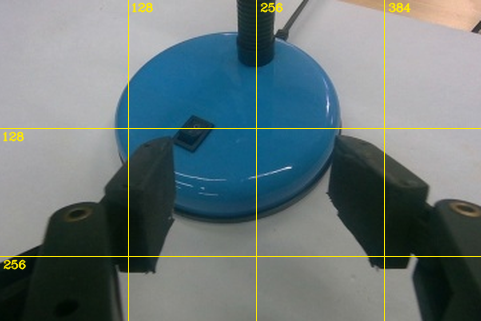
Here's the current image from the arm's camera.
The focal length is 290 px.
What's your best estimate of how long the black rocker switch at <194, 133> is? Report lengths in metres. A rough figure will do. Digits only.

0.02

